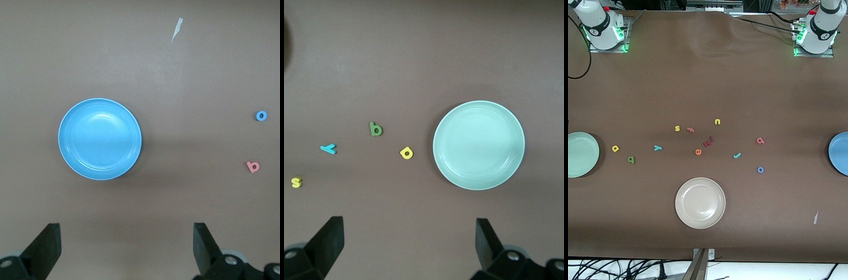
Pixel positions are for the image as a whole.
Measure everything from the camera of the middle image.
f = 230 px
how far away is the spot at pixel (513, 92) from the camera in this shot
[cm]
48.8 cm
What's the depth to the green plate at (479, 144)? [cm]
50.5 cm
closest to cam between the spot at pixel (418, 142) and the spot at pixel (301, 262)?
the spot at pixel (301, 262)
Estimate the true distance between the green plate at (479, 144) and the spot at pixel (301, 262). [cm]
44.4 cm
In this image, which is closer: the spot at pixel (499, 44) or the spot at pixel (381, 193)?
the spot at pixel (499, 44)
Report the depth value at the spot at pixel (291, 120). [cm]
52.3 cm
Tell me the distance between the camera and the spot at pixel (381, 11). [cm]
47.2 cm
